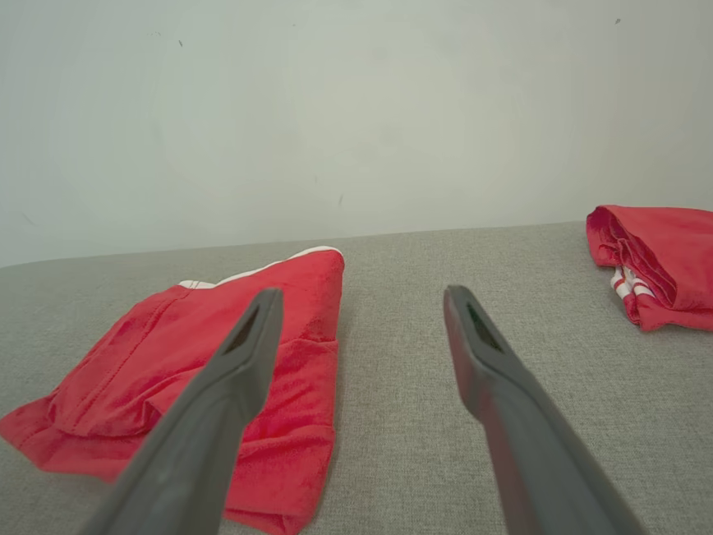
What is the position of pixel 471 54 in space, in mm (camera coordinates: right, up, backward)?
(150, 278, -530)

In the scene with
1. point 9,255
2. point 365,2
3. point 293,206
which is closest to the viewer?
point 365,2

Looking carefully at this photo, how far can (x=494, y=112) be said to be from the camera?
0.555 m

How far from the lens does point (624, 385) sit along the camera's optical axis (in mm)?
228

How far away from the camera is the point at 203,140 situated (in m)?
0.638

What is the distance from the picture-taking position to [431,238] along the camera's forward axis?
45.2 cm

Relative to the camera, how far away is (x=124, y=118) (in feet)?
2.107

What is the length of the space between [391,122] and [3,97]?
2.023 ft

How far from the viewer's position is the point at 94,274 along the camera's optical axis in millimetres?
488

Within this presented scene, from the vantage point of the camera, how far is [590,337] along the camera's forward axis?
0.876 ft

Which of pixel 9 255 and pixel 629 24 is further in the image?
pixel 9 255

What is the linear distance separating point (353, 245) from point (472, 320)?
0.368 meters

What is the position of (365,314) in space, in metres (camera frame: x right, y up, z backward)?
(0.008, -0.038, -0.323)

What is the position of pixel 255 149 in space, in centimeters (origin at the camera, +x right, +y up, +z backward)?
(-15.2, 17.9, -63.0)

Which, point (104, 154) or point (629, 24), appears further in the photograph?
point (104, 154)

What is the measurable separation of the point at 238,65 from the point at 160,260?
0.296 metres

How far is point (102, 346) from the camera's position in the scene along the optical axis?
261mm

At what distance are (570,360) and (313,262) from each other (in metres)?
0.183

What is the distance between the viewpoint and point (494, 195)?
1.973ft

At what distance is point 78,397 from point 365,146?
484mm

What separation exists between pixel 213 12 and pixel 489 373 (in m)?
0.639

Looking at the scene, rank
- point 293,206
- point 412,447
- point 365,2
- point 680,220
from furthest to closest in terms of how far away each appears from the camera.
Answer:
1. point 293,206
2. point 365,2
3. point 680,220
4. point 412,447
